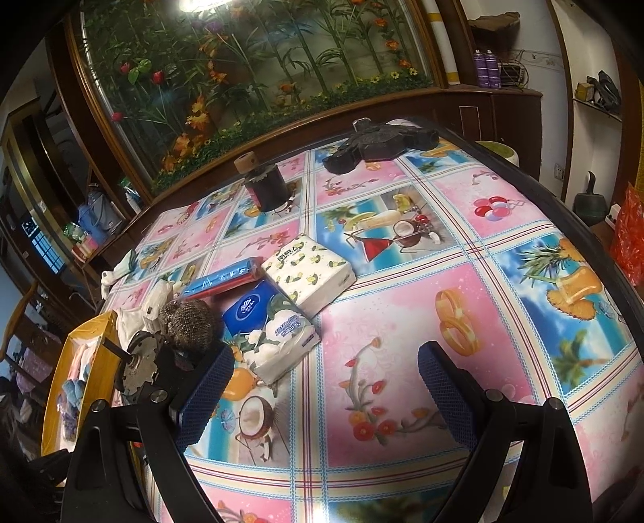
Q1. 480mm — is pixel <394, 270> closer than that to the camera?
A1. Yes.

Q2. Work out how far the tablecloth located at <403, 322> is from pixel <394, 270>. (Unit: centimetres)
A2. approx 4.9cm

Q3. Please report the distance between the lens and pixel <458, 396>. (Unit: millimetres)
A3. Roughly 69mm from the viewpoint.

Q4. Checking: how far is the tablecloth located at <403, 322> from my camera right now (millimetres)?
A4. 160mm from the camera.

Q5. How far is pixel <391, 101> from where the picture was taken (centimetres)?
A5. Maybe 91.5cm.

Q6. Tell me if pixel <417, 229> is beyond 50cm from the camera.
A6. No.

